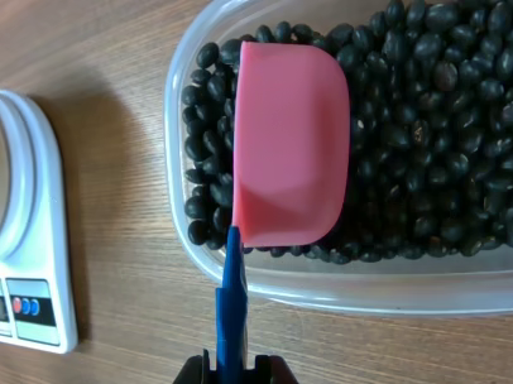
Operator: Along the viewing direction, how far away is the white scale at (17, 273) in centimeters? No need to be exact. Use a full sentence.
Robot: Along the camera's viewing axis, the white scale at (17, 273) is 34cm out.
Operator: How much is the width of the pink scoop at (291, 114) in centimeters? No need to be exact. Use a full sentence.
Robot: The pink scoop at (291, 114) has a width of 4cm.
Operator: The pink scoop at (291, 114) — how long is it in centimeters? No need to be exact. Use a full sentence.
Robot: Taking its longest dimension, the pink scoop at (291, 114) measures about 6cm.
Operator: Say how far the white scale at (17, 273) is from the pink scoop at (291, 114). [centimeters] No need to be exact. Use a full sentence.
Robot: The straight-line distance between the white scale at (17, 273) and the pink scoop at (291, 114) is 30cm.
